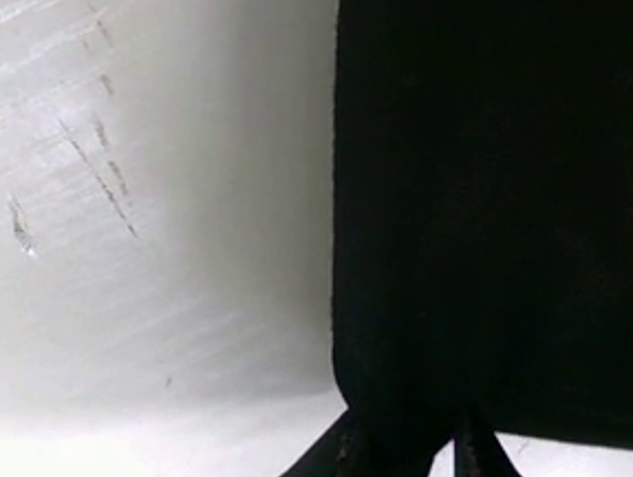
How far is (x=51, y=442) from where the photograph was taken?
0.512ft

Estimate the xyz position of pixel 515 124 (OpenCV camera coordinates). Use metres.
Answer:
(0.028, -0.016, 0.120)

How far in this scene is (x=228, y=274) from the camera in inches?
5.39

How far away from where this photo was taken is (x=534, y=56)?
115 millimetres

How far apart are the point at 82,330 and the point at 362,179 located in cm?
5.1

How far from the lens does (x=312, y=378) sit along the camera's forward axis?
0.154 m

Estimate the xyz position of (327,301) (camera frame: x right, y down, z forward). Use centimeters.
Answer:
(0.2, 1.0, 14.3)

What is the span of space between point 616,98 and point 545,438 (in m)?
0.075

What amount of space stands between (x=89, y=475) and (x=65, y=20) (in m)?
0.088

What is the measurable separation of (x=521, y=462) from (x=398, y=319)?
61 mm

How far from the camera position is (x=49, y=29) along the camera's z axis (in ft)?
0.361

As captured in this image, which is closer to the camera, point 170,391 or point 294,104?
point 294,104

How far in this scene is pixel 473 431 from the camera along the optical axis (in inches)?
4.75

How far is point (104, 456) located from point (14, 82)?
0.074m

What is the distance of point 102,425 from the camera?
155mm

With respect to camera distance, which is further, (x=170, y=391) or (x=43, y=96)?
(x=170, y=391)

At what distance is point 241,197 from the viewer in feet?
0.420

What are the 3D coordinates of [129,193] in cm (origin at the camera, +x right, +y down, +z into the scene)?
(-2.5, -0.6, 12.5)

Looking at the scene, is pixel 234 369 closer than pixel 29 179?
No

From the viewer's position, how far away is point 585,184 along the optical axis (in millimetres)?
126
